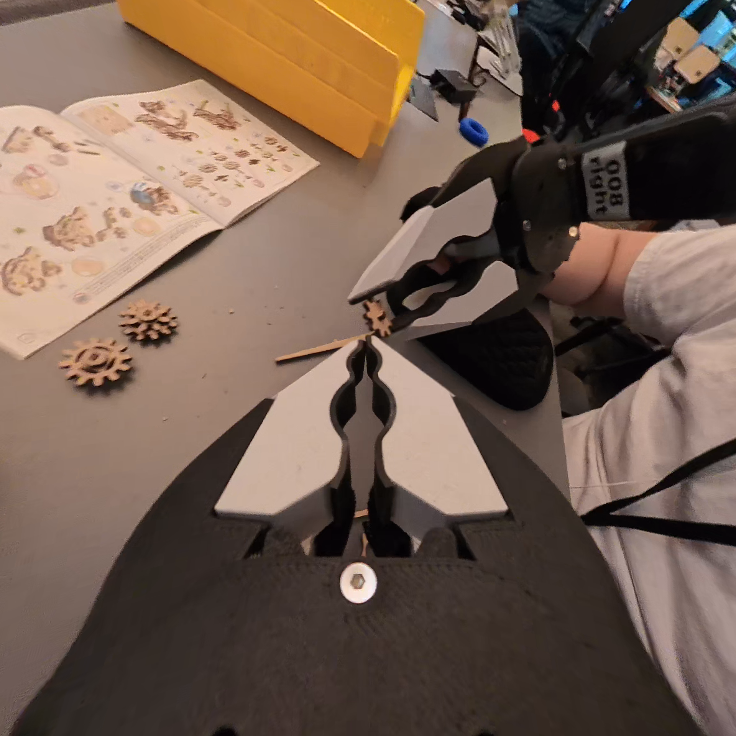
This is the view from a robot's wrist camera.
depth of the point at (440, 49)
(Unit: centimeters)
roughly 80.7 cm
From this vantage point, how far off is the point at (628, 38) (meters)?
roughly 1.425 m
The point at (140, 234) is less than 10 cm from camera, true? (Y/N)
N
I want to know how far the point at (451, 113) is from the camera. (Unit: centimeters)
roughly 65.2 cm
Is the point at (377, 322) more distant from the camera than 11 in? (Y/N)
N
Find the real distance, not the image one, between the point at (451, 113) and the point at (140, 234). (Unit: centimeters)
roughly 71.2 cm
